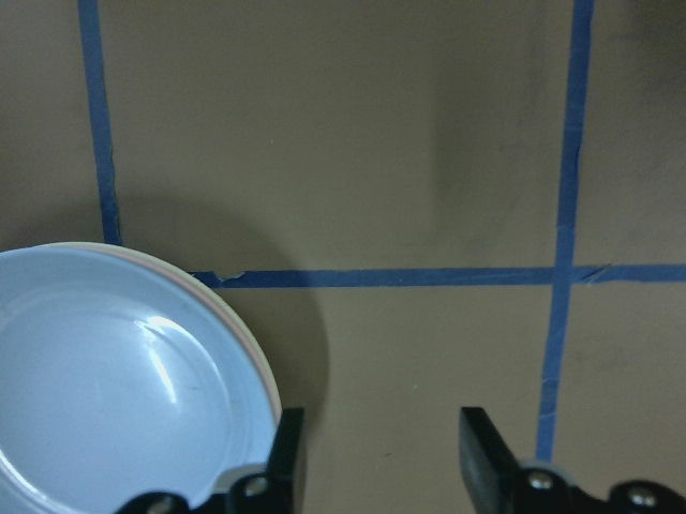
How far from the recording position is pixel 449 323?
28.0 cm

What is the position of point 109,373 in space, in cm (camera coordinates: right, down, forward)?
(-13.4, 6.6, 28.3)

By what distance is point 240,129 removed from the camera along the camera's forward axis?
10.19 inches

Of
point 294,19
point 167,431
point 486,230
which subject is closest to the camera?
point 294,19

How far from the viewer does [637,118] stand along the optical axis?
25.4cm

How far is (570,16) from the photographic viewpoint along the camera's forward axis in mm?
243

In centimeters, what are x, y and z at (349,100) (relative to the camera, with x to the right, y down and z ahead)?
(0.2, -8.0, 25.4)

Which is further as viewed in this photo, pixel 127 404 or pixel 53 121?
pixel 127 404

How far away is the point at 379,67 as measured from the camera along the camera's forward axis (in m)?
0.25

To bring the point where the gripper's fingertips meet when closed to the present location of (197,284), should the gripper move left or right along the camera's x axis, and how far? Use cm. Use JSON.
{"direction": "left", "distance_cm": 8.7}

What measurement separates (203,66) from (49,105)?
8.4 cm

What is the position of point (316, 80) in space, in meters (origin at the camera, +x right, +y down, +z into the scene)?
(-0.014, -0.089, 0.253)

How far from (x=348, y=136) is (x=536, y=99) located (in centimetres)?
9.7

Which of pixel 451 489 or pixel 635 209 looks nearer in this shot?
pixel 635 209

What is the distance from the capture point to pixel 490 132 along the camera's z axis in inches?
10.10

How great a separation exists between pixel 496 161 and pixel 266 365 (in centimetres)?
16.1

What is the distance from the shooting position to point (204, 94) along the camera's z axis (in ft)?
0.84

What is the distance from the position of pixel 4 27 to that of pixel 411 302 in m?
0.25

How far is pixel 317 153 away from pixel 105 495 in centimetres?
24.0

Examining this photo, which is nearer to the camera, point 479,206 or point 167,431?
point 479,206

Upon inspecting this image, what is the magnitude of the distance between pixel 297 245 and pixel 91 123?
0.12 meters

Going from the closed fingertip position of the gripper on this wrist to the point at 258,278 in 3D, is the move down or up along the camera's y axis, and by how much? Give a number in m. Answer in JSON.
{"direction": "up", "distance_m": 0.045}

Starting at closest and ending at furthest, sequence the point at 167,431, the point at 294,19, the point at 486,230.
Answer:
1. the point at 294,19
2. the point at 486,230
3. the point at 167,431

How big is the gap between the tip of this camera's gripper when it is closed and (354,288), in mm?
124

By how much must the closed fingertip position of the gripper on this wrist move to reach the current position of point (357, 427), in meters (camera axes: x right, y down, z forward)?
(-0.004, 0.044, 0.136)

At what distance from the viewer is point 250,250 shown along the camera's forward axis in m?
0.27

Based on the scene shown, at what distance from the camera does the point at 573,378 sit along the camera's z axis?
28.5cm
